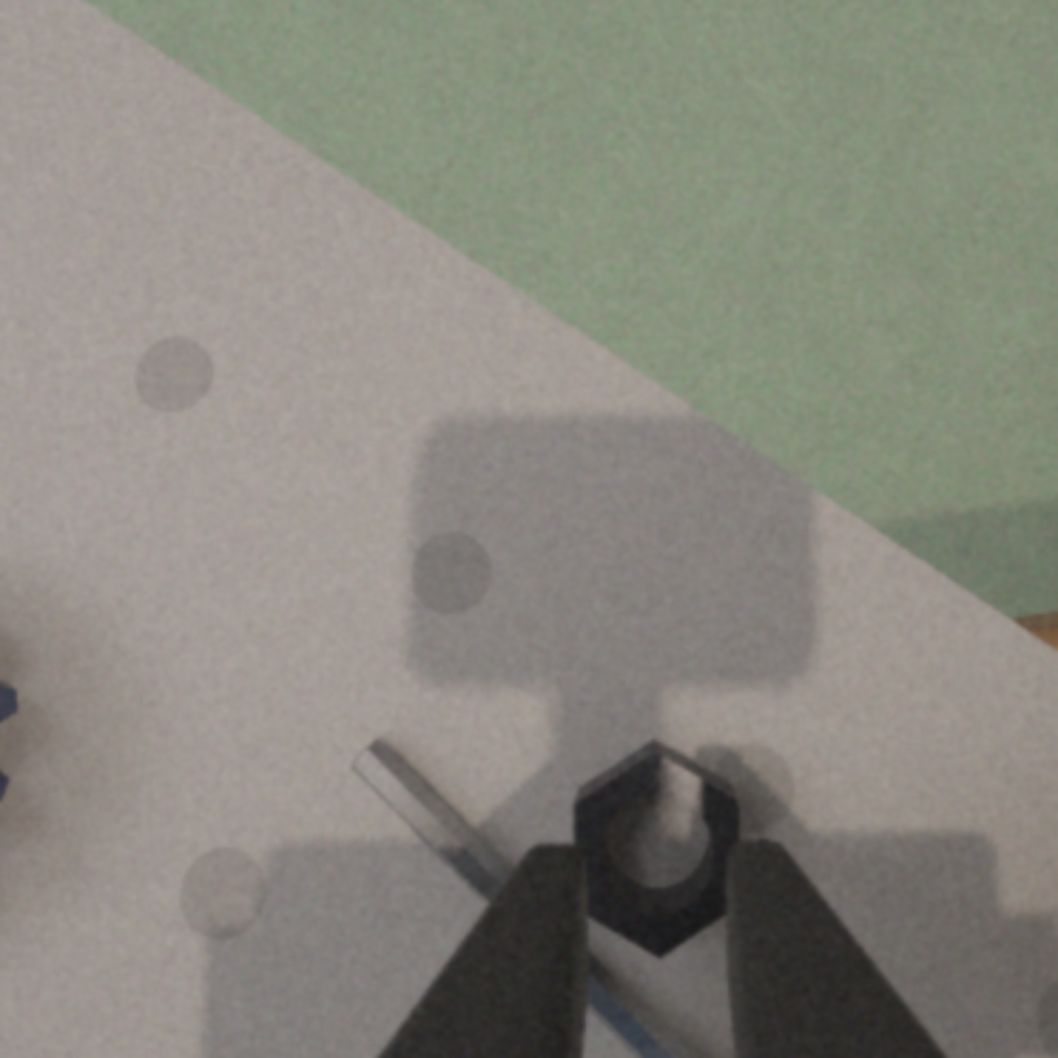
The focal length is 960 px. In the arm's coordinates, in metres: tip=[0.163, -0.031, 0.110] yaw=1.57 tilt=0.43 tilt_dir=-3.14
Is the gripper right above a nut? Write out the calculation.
Nut: at (641, 902)
Where the gripper would land: (655, 816)
Error right in the picture ≈ -0.001 m
Error up in the picture ≈ -0.008 m
Picture right, in the arm's axes = (cos(yaw), sin(yaw)) = (cos(1.57), sin(1.57)) = (0.001, 1.000)
Picture up, in the arm's axes = (-sin(yaw), cos(yaw)) = (-1.000, 0.001)
Move = error right × picture right + error up × picture up = -0.001 × (0.001, 1.000) + (-0.008) × (-1.000, 0.001) = (0.008, -0.001) m
Goal = tip + move = (0.163, -0.031) + (0.008, -0.001) = (0.171, -0.032) m
Distance to move = √(0.008² + (-0.001)²) = 0.008 m
Lined up (within 0.02 m)? 0.008 < 0.02, so yes
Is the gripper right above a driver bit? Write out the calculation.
Driver bit: at (604, 985)
Where the gripper would land: (655, 816)
Error right in the picture ≈ -0.006 m
Error up in the picture ≈ -0.018 m
Picture right, in the arm's axes = (cos(yaw), sin(yaw)) = (cos(1.57), sin(1.57)) = (0.001, 1.000)
Picture up, in the arm's axes = (-sin(yaw), cos(yaw)) = (-1.000, 0.001)
Move = error right × picture right + error up × picture up = -0.006 × (0.001, 1.000) + (-0.018) × (-1.000, 0.001) = (0.018, -0.006) m
Goal = tip + move = (0.163, -0.031) + (0.018, -0.006) = (0.181, -0.037) m
Distance to move = √(0.018² + (-0.006)²) = 0.019 m
Lined up (within 0.02 m)? 0.019 < 0.02, so yes
